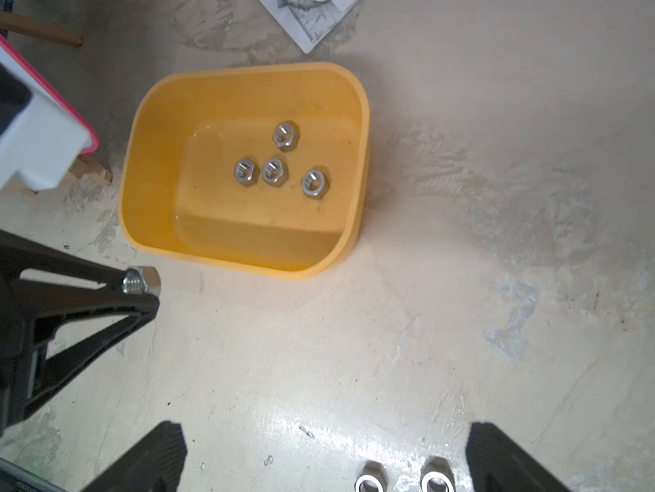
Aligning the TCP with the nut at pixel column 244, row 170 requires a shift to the left.
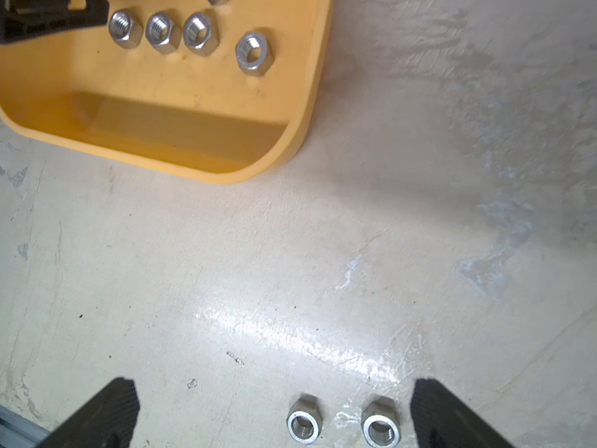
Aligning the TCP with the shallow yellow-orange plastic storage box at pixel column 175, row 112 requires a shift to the left.
